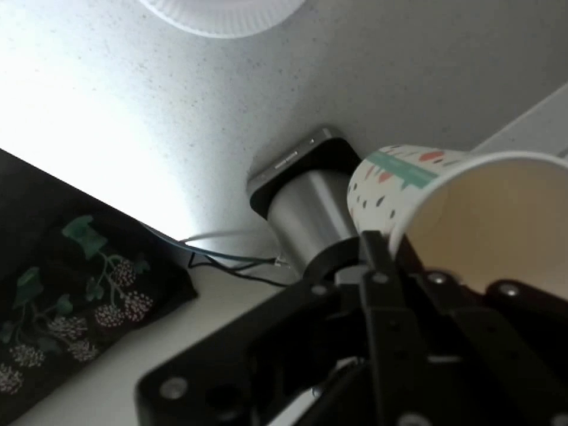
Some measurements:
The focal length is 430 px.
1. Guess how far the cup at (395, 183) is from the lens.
Approximately 19.1cm.
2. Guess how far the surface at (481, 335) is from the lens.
Approximately 9.3cm.
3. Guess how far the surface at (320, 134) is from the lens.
Approximately 62.0cm.
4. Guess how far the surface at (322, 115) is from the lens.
Approximately 61.8cm.
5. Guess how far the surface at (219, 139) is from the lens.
Approximately 59.7cm.
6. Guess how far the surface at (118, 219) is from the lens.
Approximately 103.3cm.
